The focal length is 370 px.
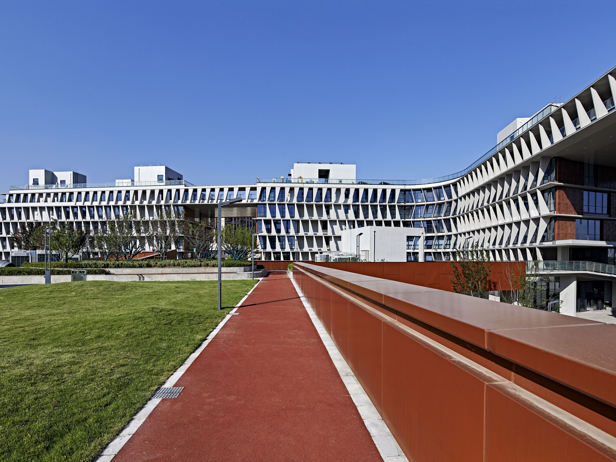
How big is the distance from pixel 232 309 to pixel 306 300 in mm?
3941

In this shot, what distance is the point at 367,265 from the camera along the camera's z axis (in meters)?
16.1

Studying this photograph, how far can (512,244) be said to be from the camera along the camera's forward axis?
139ft

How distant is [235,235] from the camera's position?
51.6 metres

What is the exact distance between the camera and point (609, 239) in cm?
3958

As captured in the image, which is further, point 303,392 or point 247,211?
point 247,211

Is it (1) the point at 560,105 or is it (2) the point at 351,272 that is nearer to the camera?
(2) the point at 351,272

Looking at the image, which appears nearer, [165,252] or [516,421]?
[516,421]

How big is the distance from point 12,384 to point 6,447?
234cm

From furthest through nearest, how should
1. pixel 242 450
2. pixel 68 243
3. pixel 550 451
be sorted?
pixel 68 243 > pixel 242 450 > pixel 550 451

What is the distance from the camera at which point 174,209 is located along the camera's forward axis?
210ft

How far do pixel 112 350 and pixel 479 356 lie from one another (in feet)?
25.8

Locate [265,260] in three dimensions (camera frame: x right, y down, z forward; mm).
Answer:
(-7460, 5154, 64434)

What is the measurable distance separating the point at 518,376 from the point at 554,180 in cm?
4230

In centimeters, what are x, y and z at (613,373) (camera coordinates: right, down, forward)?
(106, 50, 128)

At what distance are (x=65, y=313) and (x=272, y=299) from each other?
27.8 feet

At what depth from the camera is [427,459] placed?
302 centimetres

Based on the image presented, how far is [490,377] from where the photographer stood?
87.6 inches

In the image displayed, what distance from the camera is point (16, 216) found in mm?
68003

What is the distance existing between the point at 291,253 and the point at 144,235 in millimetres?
24130

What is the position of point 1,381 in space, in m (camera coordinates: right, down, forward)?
(-5.05, 2.47, 5.99)

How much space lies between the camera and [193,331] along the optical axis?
10.0 metres

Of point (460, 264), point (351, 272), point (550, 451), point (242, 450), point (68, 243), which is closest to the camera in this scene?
point (550, 451)
